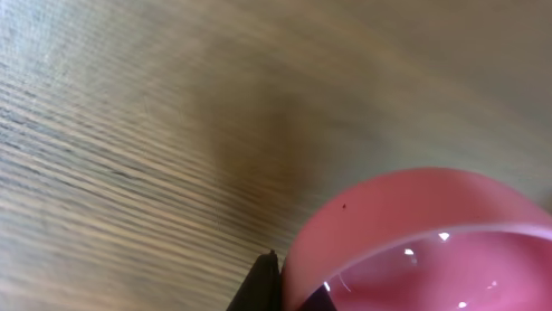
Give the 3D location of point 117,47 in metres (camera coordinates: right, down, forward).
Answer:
(-0.048, -0.033, 0.109)

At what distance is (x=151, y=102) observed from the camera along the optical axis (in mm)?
115

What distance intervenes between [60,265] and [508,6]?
0.638ft

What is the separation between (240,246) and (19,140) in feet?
0.254

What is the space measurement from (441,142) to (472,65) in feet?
0.112

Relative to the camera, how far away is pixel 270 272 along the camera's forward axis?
8.2 centimetres

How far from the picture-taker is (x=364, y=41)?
131 millimetres

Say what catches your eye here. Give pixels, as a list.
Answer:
- pink cup [465,263]

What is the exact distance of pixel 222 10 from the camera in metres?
0.115

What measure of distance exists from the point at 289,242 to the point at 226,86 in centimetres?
6.3

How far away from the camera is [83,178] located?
114 mm

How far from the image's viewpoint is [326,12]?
4.92 inches

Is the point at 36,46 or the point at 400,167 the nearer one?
the point at 36,46

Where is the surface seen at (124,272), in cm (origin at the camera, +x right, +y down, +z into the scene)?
(-5.1, 3.9, 12.4)

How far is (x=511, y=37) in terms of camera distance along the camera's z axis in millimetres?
149

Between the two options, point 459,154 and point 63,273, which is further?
point 459,154

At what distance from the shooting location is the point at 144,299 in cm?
12.8

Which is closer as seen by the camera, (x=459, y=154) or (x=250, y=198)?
(x=250, y=198)
